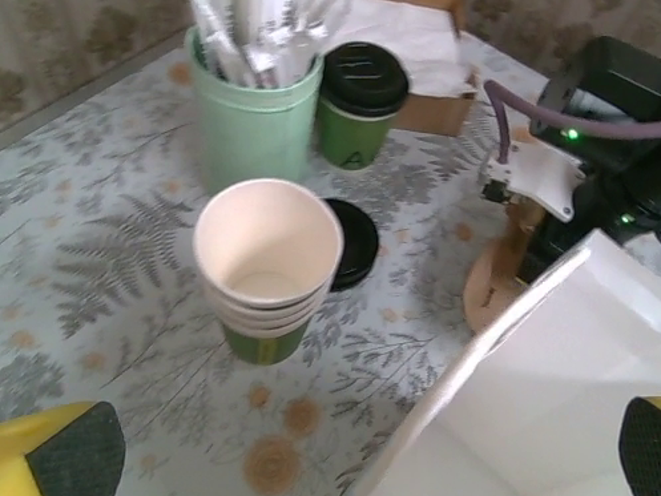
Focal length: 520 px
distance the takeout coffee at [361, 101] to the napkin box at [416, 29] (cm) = 26
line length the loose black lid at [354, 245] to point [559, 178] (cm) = 18
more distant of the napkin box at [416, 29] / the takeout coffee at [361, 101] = napkin box
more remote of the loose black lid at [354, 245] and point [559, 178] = loose black lid at [354, 245]
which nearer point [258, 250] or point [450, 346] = point [258, 250]
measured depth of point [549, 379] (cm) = 28
